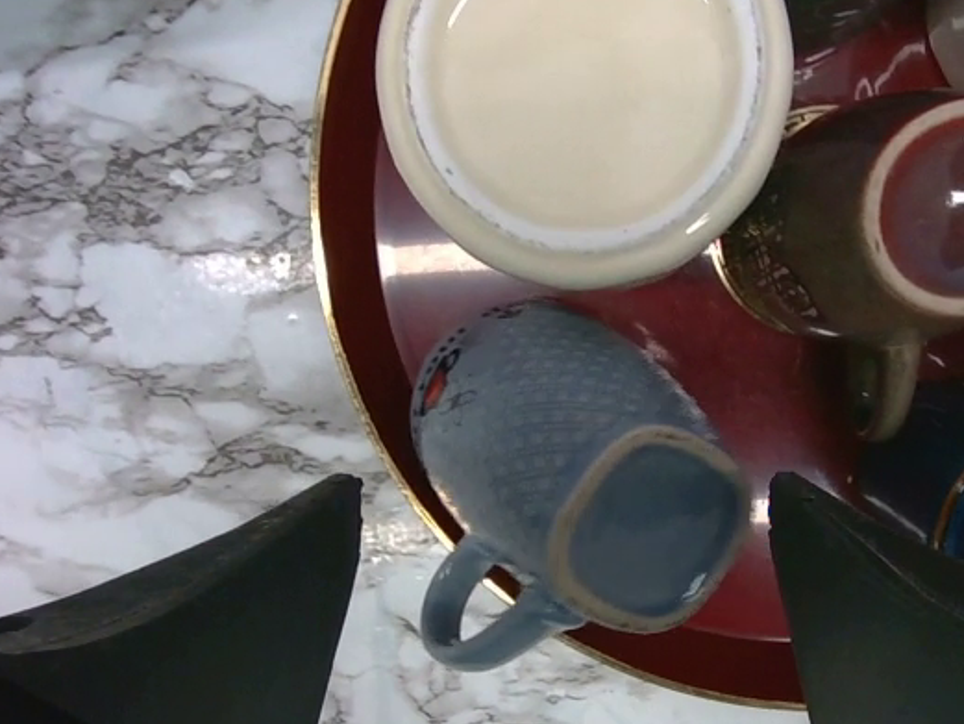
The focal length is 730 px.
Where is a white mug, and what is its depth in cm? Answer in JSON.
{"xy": [583, 106], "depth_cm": 14.1}
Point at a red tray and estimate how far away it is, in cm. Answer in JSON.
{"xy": [398, 284], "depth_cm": 22.9}
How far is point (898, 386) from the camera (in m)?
0.189
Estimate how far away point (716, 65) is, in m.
0.138
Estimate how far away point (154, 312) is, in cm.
24.0
